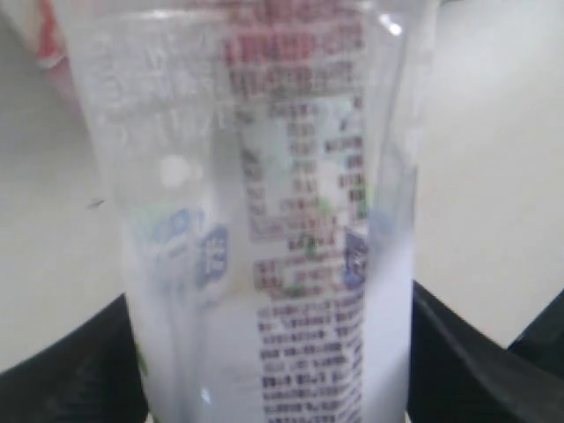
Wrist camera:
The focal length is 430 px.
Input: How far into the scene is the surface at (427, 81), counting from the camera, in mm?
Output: 352mm.
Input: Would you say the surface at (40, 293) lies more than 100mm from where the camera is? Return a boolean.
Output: True
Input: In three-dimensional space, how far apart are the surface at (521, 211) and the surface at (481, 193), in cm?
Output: 4.8cm.
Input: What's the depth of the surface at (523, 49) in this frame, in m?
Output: 0.382m.
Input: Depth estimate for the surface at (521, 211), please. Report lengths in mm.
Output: 393mm.
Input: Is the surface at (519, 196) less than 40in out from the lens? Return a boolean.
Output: True
